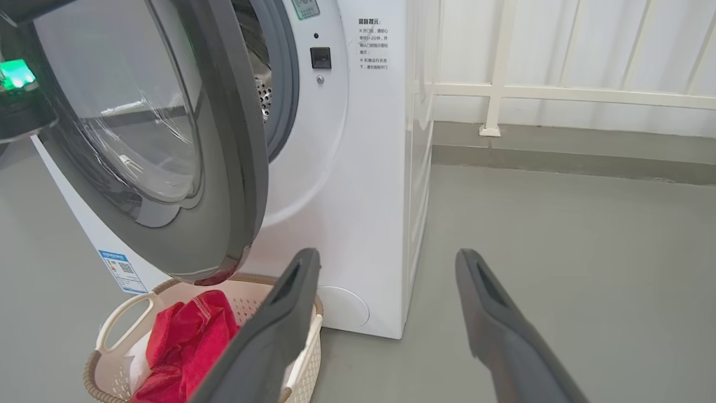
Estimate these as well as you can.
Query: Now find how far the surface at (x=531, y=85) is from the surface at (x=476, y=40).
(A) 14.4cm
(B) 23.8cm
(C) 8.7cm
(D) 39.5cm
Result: B
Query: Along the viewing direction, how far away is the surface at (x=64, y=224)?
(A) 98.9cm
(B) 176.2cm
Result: A
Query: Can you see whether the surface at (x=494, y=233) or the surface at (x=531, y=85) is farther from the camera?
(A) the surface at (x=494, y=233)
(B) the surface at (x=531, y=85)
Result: B
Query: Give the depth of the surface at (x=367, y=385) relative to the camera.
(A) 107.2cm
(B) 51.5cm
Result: B
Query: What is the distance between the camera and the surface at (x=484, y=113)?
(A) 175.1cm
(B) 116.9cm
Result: B
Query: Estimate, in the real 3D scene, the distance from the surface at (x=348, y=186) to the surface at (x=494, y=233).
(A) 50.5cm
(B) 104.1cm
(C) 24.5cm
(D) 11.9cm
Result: A
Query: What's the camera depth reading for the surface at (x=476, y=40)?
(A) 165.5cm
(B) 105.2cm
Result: B
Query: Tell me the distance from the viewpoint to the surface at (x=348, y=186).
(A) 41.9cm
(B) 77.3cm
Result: A
